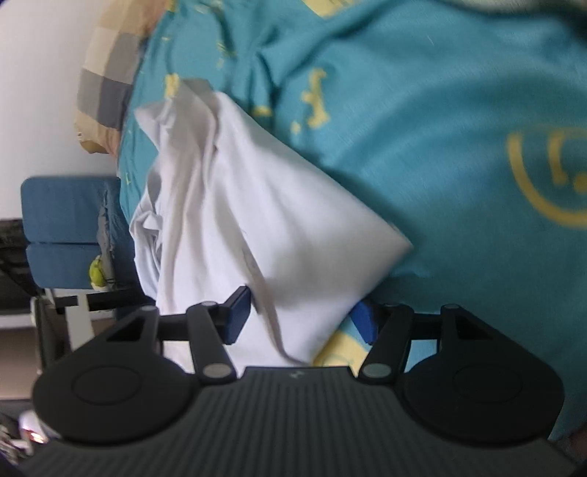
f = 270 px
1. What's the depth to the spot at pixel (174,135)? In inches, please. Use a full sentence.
The camera sees the spot at pixel (174,135) at a depth of 7.8 inches.
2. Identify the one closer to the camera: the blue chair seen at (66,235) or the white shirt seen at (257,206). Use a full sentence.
Of the blue chair seen at (66,235) and the white shirt seen at (257,206), nearest the camera position is the white shirt.
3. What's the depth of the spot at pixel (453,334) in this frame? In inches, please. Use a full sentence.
The spot at pixel (453,334) lies at roughly 2.5 inches from the camera.
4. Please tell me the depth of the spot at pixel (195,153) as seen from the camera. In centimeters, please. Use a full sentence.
Along the camera's viewing axis, the spot at pixel (195,153) is 21.3 centimeters out.
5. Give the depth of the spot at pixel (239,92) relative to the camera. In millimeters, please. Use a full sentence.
The distance from the camera to the spot at pixel (239,92) is 215 millimeters.
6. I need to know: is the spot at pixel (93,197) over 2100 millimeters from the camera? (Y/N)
N
